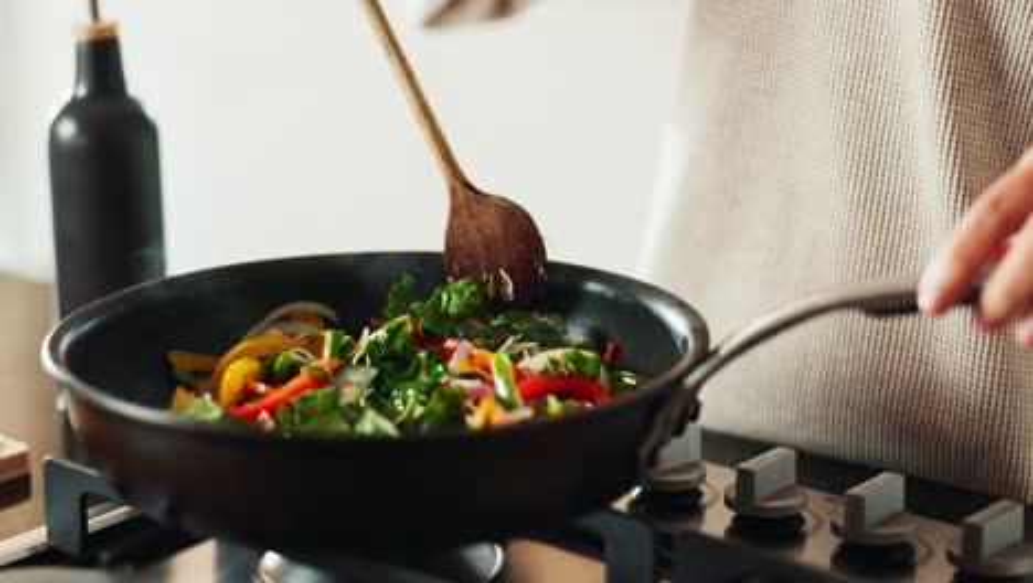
Distance of the yellow bell pepper slice seen at (250, 352) from camera < 500 mm?
a. No
b. Yes
a
Determine whether the red bell pepper slice seen at (281, 396) is positioned at a distance of less than 400 mm from the camera.
a. Yes
b. No
b
If you stretched a string from the dark glass bottle seen at (104, 179) straight to the sliced onion seen at (290, 325), how long would it be?
a. 241 mm
b. 405 mm
a
